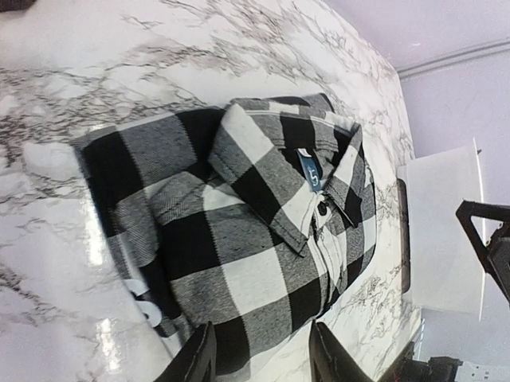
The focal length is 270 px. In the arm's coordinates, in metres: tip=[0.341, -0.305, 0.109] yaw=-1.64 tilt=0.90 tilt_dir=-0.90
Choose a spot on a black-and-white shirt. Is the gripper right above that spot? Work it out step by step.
Black-and-white shirt: at (245, 240)
Spot straight below the gripper: (175, 297)
Error right in the image ≈ 0.042 m
Error up in the image ≈ 0.035 m
Image right, in the arm's axes = (cos(yaw), sin(yaw)) = (cos(-1.64), sin(-1.64)) = (-0.069, -0.998)
Image up, in the arm's axes = (-sin(yaw), cos(yaw)) = (0.998, -0.069)
Move = error right * image right + error up * image up = 0.042 * (-0.069, -0.998) + 0.035 * (0.998, -0.069) = (0.032, -0.044) m
Goal = tip + move = (0.341, -0.305) + (0.032, -0.044) = (0.373, -0.349) m
Length of the move = sqrt(0.032^2 + (-0.044)^2) = 0.054 m
Lined up (within 0.02 m)? 0.054 >= 0.02, so no
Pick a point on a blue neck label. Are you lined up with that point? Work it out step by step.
Blue neck label: at (311, 171)
Spot straight below the gripper: (175, 297)
Error right in the image ≈ 0.099 m
Error up in the image ≈ 0.086 m
Image right, in the arm's axes = (cos(yaw), sin(yaw)) = (cos(-1.64), sin(-1.64)) = (-0.069, -0.998)
Image up, in the arm's axes = (-sin(yaw), cos(yaw)) = (0.998, -0.069)
Move = error right * image right + error up * image up = 0.099 * (-0.069, -0.998) + 0.086 * (0.998, -0.069) = (0.079, -0.105) m
Goal = tip + move = (0.341, -0.305) + (0.079, -0.105) = (0.420, -0.410) m
Length of the move = sqrt(0.079^2 + (-0.105)^2) = 0.131 m
Lined up (within 0.02 m)? 0.131 >= 0.02, so no
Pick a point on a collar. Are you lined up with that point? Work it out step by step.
Collar: at (257, 127)
Spot straight below the gripper: (175, 297)
Error right in the image ≈ 0.043 m
Error up in the image ≈ 0.107 m
Image right, in the arm's axes = (cos(yaw), sin(yaw)) = (cos(-1.64), sin(-1.64)) = (-0.069, -0.998)
Image up, in the arm's axes = (-sin(yaw), cos(yaw)) = (0.998, -0.069)
Move = error right * image right + error up * image up = 0.043 * (-0.069, -0.998) + 0.107 * (0.998, -0.069) = (0.104, -0.050) m
Goal = tip + move = (0.341, -0.305) + (0.104, -0.050) = (0.445, -0.355) m
Length of the move = sqrt(0.104^2 + (-0.050)^2) = 0.115 m
Lined up (within 0.02 m)? 0.115 >= 0.02, so no
